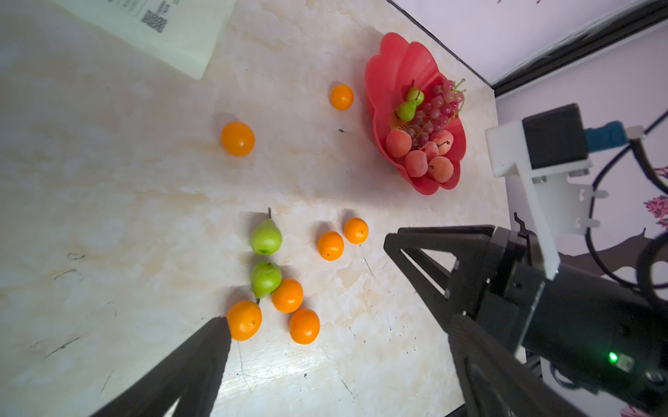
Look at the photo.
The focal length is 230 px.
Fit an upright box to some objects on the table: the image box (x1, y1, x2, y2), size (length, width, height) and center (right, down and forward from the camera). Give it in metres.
1. orange fruit: [272, 279, 303, 313]; [0.028, 0.028, 0.028]; [-0.053, 0.085, 0.253] m
2. orange fruit: [289, 309, 320, 344]; [0.029, 0.027, 0.029]; [-0.036, 0.117, 0.259] m
3. orange fruit: [318, 231, 344, 261]; [0.029, 0.025, 0.029]; [-0.008, 0.043, 0.289] m
4. orange fruit: [331, 84, 354, 110]; [0.027, 0.026, 0.028]; [0.008, -0.145, 0.326] m

